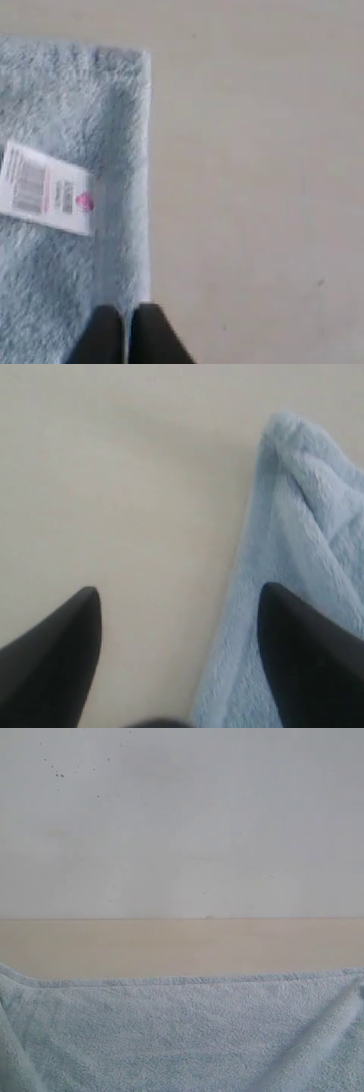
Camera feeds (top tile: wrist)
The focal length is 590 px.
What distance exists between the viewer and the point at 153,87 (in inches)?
10.56

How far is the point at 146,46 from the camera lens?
27.5cm

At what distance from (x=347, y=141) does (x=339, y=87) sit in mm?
29

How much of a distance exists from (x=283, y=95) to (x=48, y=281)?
14.7 cm

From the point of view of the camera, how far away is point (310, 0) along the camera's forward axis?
32.1cm

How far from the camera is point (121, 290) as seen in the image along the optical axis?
0.745 feet

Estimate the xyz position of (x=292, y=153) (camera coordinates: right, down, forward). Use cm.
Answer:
(5.2, -1.3, 28.7)

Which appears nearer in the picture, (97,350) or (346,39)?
(97,350)

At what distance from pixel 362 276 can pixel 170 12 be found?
0.500 feet

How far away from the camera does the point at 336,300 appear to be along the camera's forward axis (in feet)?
0.892

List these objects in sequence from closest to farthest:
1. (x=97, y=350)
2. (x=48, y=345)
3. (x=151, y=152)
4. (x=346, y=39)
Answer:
(x=97, y=350) → (x=48, y=345) → (x=151, y=152) → (x=346, y=39)

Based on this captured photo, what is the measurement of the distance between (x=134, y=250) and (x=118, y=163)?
3.7cm

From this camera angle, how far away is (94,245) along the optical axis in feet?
0.759

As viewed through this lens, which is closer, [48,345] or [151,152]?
[48,345]

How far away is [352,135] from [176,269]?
0.119m

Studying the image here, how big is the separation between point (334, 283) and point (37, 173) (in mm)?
141

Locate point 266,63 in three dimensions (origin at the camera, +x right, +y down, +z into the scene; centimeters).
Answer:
(4.1, -5.8, 29.8)

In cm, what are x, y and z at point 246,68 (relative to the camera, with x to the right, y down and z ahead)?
(3.1, -5.5, 29.3)

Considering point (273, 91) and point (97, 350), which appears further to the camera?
point (273, 91)

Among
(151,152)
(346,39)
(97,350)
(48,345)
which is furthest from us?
(346,39)

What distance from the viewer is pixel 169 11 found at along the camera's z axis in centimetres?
28.6

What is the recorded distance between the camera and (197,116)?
10.79 inches

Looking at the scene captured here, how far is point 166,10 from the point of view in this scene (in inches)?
11.26
